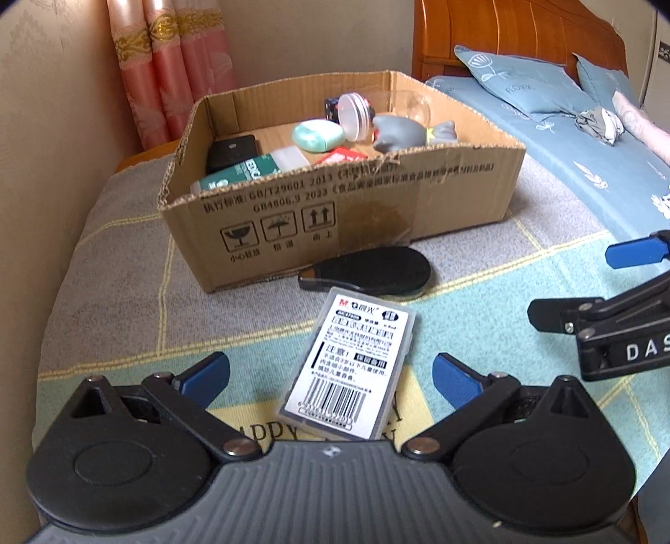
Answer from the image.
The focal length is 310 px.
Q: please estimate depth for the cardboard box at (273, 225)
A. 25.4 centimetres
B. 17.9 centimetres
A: B.
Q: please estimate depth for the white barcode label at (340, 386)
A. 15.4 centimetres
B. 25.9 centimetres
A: A.
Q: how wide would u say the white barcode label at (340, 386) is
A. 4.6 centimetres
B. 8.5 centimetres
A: A.
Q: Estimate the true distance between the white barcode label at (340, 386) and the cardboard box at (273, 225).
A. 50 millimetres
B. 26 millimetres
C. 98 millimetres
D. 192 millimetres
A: C.
